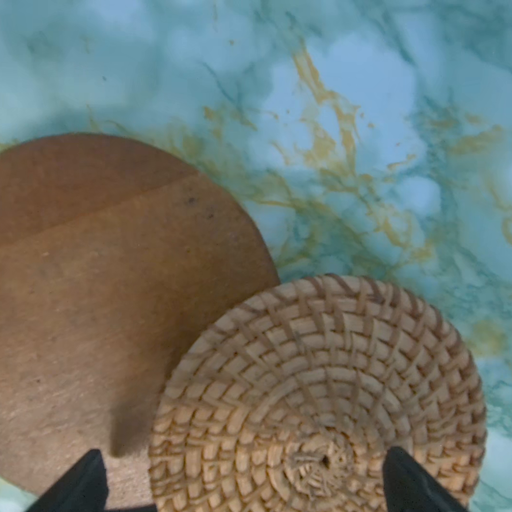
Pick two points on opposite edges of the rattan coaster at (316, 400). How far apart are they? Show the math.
Real size ≈ 10.3 cm
Edge pixels: (153, 426), (485, 426)
Apparent size = 485 - 153 = 332 px
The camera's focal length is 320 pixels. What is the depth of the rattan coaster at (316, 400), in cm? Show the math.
Depth = focal length × real size / apparent size = 320 × 10.3 / 332 = 9.9 cm
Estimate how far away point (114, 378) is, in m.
0.10
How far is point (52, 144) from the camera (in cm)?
8.7
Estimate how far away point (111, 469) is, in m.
0.10
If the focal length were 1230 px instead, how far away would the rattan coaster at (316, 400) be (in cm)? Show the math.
Depth = focal length × real size / apparent size = 1230 × 10.3 / 332 = 38.2 cm
